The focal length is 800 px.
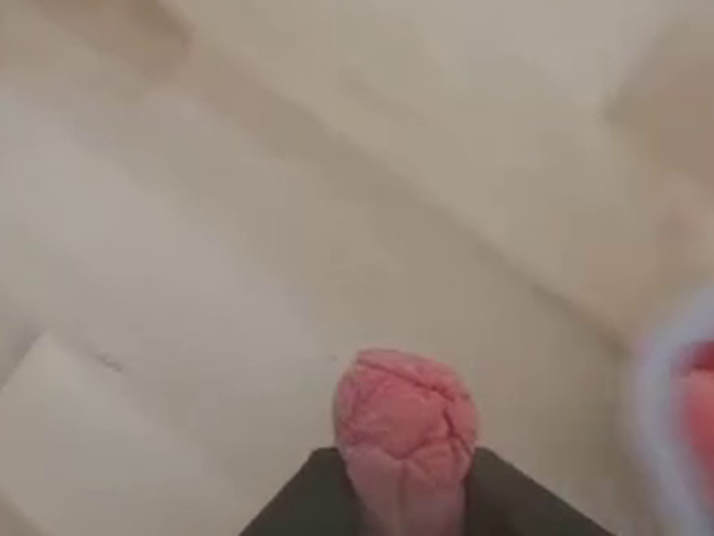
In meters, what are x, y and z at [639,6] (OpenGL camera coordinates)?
(0.080, 0.074, -0.234)

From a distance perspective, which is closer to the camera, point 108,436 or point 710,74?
point 108,436

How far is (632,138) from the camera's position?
22.6cm

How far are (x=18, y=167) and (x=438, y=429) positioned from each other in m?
0.169

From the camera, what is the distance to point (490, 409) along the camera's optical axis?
21.1 centimetres

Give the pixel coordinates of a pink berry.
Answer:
(407, 444)

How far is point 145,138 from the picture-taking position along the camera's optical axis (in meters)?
0.224

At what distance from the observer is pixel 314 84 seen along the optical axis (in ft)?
0.747

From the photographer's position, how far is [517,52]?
230 millimetres

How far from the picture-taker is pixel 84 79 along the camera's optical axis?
227 millimetres

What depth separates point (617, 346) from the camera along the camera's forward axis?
215mm

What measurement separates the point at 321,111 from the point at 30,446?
121 mm

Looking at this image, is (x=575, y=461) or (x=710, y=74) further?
(x=710, y=74)

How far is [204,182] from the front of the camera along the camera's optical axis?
0.222 m

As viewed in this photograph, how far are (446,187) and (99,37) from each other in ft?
0.351

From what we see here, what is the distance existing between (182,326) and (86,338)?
0.026 metres

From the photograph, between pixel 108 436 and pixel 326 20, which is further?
pixel 326 20

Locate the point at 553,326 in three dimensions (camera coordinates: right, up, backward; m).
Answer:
(0.053, -0.016, -0.216)
